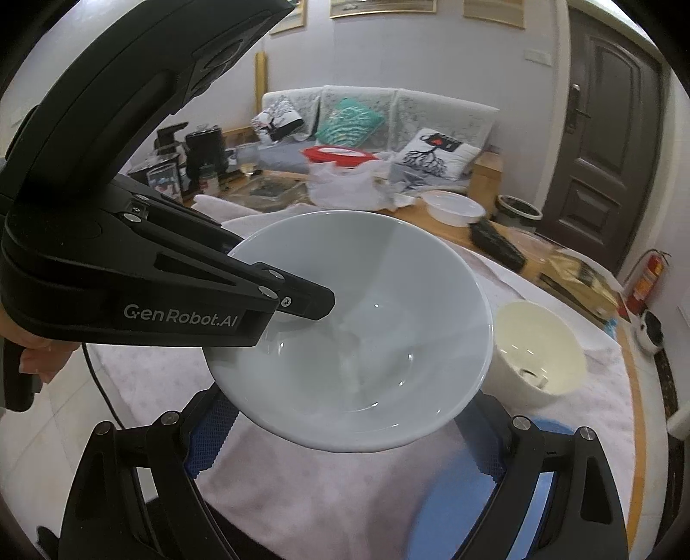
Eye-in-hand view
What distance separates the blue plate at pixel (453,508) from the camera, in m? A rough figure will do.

Roughly 0.13 metres.

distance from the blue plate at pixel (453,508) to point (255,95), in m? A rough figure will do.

Roughly 2.68 metres.

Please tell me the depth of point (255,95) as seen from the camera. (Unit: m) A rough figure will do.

Roughly 1.79 metres.

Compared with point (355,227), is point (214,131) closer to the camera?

Nope.

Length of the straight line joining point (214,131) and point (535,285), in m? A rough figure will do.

Roughly 0.84 metres.

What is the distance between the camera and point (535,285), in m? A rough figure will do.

Roughly 0.34 metres.

